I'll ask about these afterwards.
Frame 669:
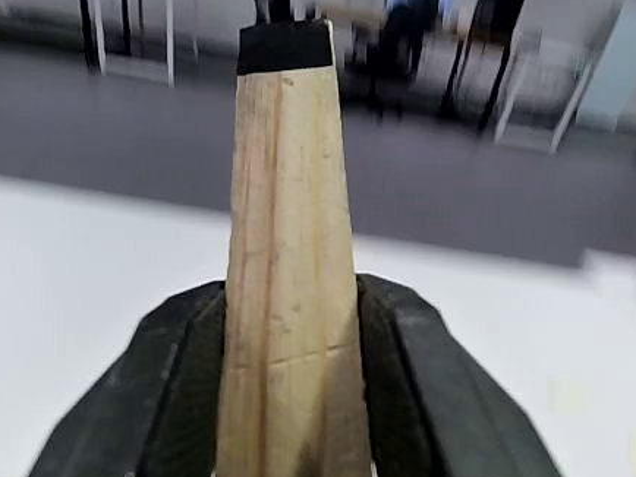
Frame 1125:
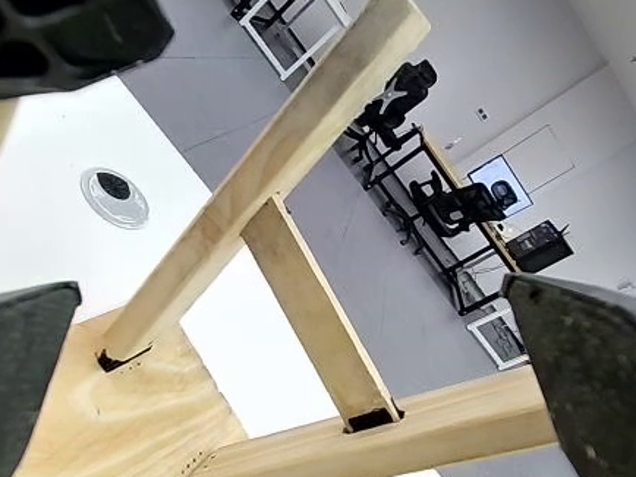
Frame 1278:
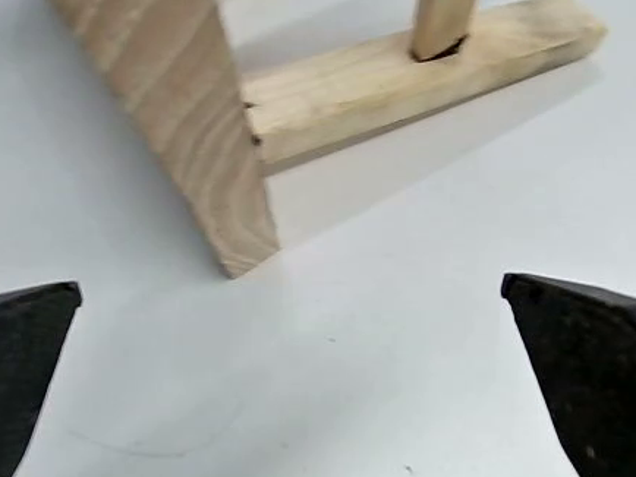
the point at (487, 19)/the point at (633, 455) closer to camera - the point at (633, 455)
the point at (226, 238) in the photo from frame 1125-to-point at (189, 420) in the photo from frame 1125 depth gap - 6.8cm
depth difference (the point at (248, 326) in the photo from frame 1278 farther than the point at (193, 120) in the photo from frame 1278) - 5.7cm
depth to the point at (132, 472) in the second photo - 23.0cm
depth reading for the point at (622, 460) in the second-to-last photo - 6.3cm
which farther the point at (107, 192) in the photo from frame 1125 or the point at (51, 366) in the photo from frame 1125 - the point at (107, 192) in the photo from frame 1125
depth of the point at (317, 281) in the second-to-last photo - 20.2cm
